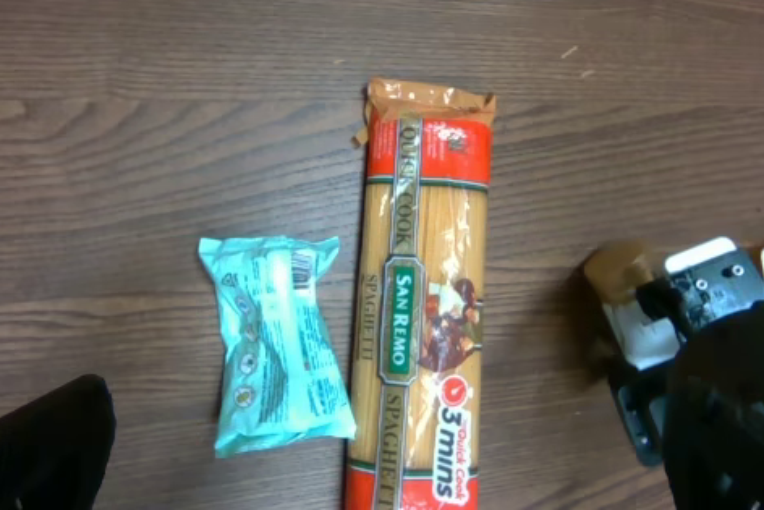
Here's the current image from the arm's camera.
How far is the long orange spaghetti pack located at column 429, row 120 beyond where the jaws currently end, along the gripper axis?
Along where the gripper points, the separation between its tips and the long orange spaghetti pack is 27.8 cm.
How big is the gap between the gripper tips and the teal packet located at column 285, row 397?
The teal packet lies roughly 22.8 cm from the fingertips.
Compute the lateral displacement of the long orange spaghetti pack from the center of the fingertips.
Compared with the fingertips, the long orange spaghetti pack sits off to the side by 3.4 cm to the right.
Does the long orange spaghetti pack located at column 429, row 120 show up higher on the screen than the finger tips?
Yes.
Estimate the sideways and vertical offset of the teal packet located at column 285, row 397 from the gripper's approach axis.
The in-plane displacement from the gripper axis to the teal packet located at column 285, row 397 amounts to 5.4 cm to the left and 15.5 cm down.
